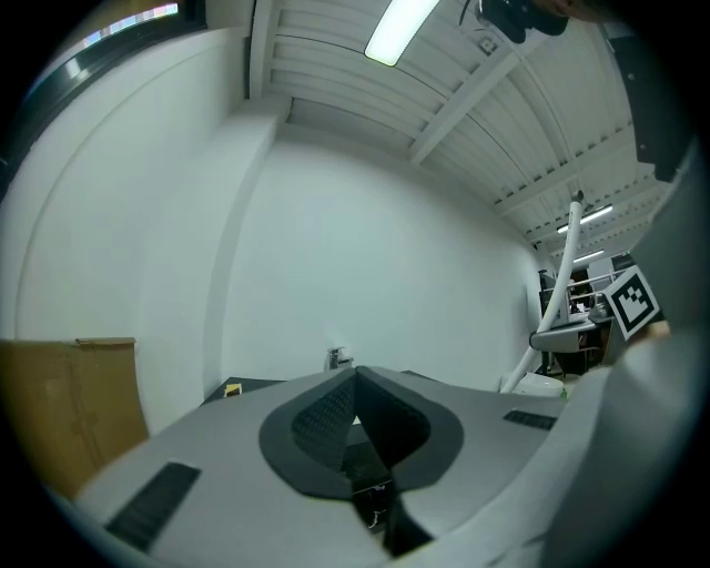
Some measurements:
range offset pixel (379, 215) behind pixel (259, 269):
34.3 cm
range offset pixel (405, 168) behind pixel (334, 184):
31.6 cm
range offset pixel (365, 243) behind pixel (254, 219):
23.7 cm
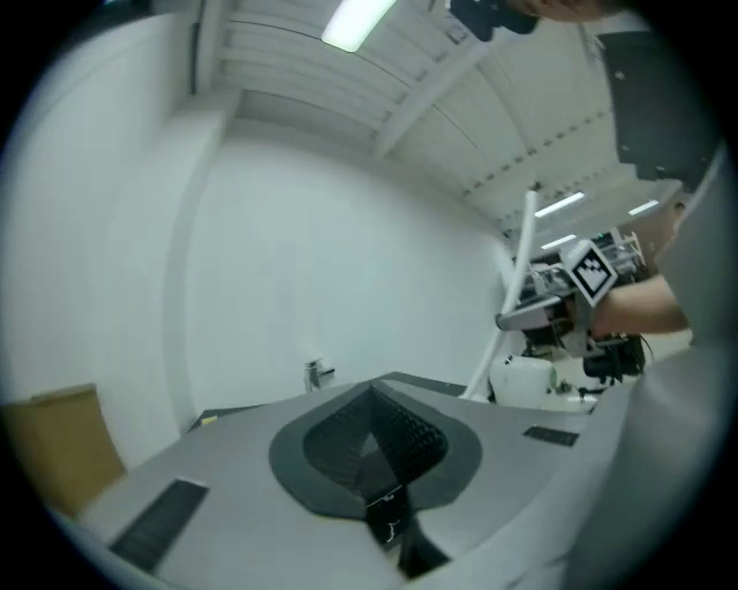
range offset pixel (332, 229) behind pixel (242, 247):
29.0 cm
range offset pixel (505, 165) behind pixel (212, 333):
107.4 cm
